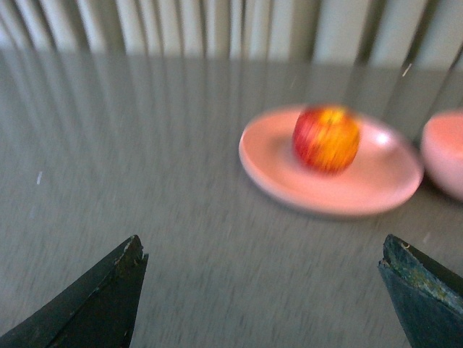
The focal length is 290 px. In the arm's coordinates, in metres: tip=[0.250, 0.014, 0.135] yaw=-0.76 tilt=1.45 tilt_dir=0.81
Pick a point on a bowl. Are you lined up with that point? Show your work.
Bowl: pixel (445, 152)
Where the gripper would land if it went straight down: below the image
Offset right in the image ≈ 0.199 m
Offset up in the image ≈ 0.165 m
Image right, in the arm's axes = (cos(yaw), sin(yaw)) = (cos(-0.76), sin(-0.76)) = (0.725, -0.689)
Image up, in the arm's axes = (-sin(yaw), cos(yaw)) = (0.689, 0.725)
Move = offset right · image right + offset up · image up = 0.199 · (0.725, -0.689) + 0.165 · (0.689, 0.725) = (0.258, -0.017) m
Goal = tip + move = (0.250, 0.014) + (0.258, -0.017) = (0.508, -0.003) m
Length of the move = √(0.258² + (-0.017)²) = 0.259 m
Lined up (within 0.02 m)? 0.259 ≥ 0.02, so no
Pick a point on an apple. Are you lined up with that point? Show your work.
Apple: pixel (326, 138)
Where the gripper would land if it went straight down: below the image
Offset right in the image ≈ 0.087 m
Offset up in the image ≈ 0.182 m
Image right, in the arm's axes = (cos(yaw), sin(yaw)) = (cos(-0.76), sin(-0.76)) = (0.725, -0.689)
Image up, in the arm's axes = (-sin(yaw), cos(yaw)) = (0.689, 0.725)
Move = offset right · image right + offset up · image up = 0.087 · (0.725, -0.689) + 0.182 · (0.689, 0.725) = (0.188, 0.072) m
Goal = tip + move = (0.250, 0.014) + (0.188, 0.072) = (0.438, 0.086) m
Length of the move = √(0.188² + 0.072²) = 0.201 m
Lined up (within 0.02 m)? 0.201 ≥ 0.02, so no
